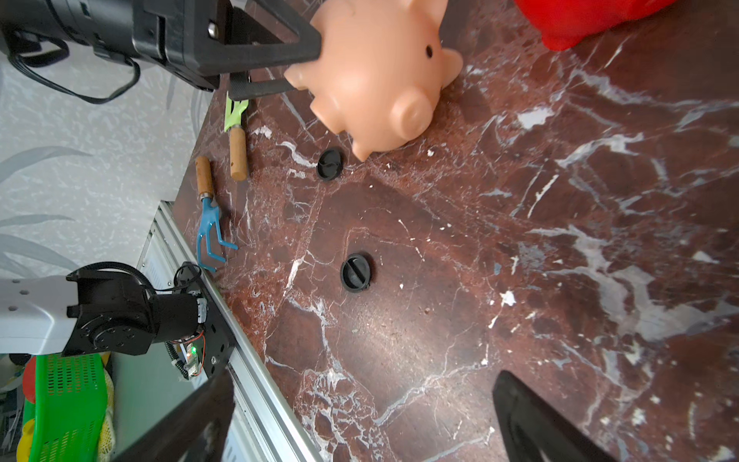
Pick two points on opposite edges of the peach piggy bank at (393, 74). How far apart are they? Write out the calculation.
Actual span ≈ 9.6 cm
Edges: (316, 29), (438, 100)
Apparent span = √((438 - 316)² + (100 - 29)²) = 141 px
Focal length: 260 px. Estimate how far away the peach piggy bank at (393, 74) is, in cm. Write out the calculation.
Distance = focal length · actual span / apparent span = 260 · 9.6 / 141 = 17.7 cm
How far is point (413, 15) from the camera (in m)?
0.163
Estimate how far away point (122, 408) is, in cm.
54.7
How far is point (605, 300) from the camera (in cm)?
15.7
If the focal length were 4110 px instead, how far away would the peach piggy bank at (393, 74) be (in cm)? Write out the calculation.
Distance = focal length · actual span / apparent span = 4110 · 9.6 / 141 = 279.8 cm
